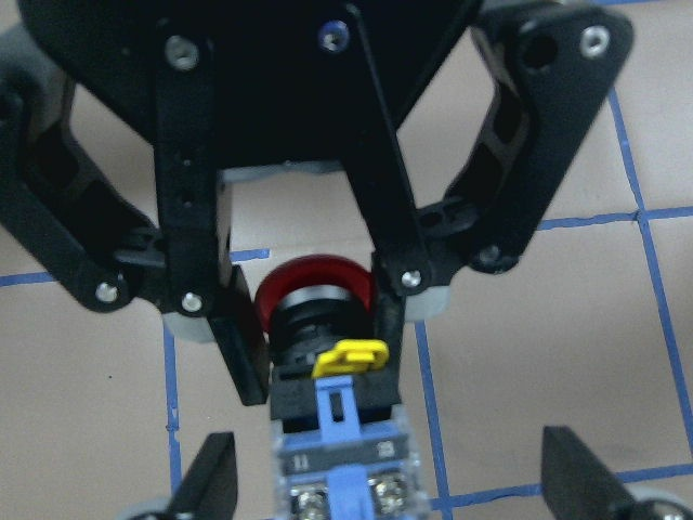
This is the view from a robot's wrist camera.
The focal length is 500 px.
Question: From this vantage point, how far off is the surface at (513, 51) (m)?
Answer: about 0.10 m

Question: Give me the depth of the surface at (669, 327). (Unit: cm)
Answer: about 49 cm

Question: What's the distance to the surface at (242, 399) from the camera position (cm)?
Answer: about 15 cm

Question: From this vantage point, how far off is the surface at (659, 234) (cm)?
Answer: about 50 cm

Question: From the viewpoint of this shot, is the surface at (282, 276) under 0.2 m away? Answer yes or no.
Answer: yes

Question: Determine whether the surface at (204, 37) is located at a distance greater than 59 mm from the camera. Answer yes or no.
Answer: yes

